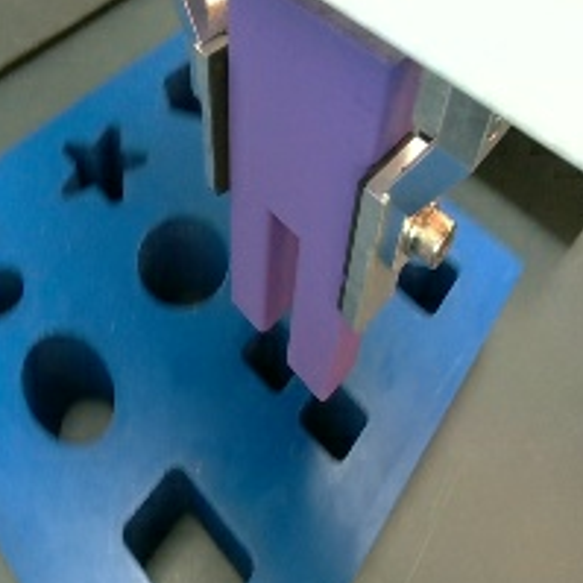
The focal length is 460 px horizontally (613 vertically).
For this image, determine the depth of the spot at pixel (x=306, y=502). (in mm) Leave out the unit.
172
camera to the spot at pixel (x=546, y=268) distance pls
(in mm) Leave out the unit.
308
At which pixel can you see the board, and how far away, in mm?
(x=74, y=502), 161 millimeters
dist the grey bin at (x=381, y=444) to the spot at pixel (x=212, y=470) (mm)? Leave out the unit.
not found
